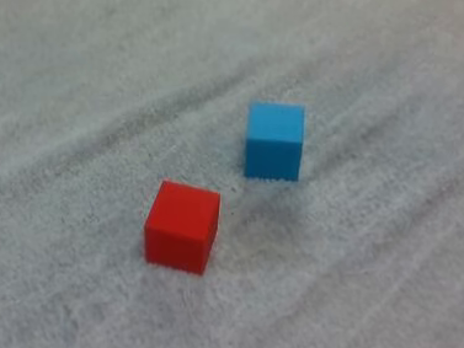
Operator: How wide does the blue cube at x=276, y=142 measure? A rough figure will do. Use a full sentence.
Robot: Width-wise, the blue cube at x=276, y=142 comes in at 4 cm.
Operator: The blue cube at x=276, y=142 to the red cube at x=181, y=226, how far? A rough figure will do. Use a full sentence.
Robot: Between the blue cube at x=276, y=142 and the red cube at x=181, y=226, the distance is 10 cm.
